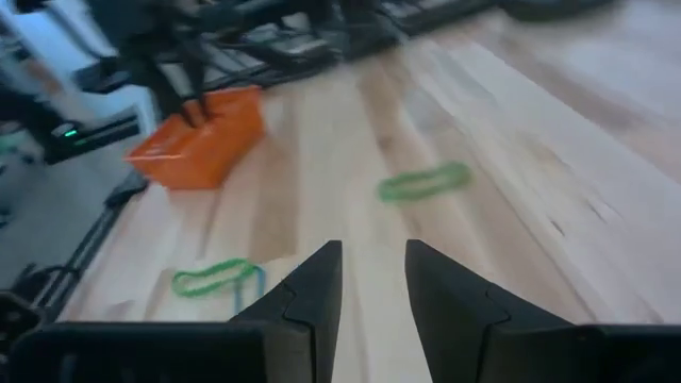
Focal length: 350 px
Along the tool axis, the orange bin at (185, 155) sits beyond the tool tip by 0.246 m.
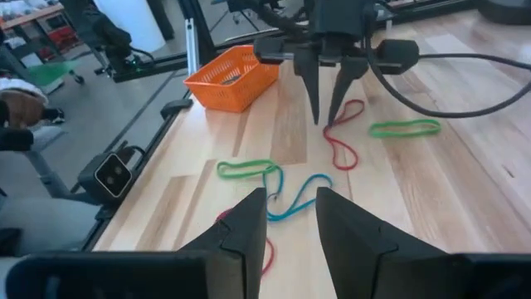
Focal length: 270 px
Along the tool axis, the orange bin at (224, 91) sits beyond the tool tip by 0.319 m.
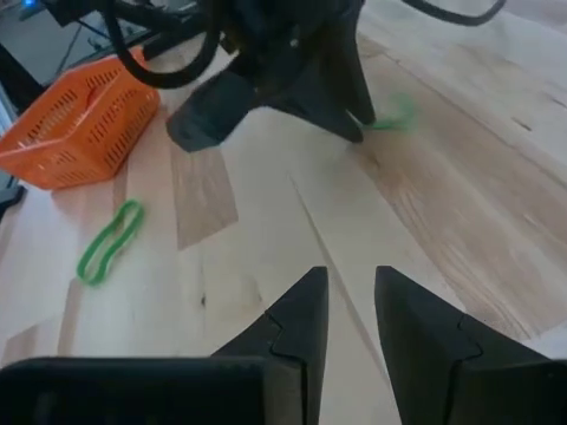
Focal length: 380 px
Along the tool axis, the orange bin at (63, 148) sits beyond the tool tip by 0.215 m.
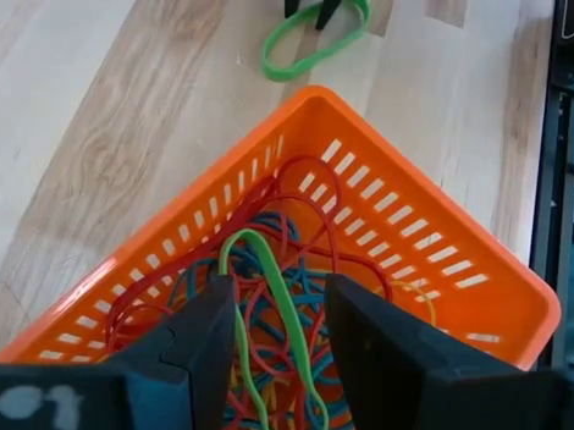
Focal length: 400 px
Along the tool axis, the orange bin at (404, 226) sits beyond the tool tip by 0.043 m.
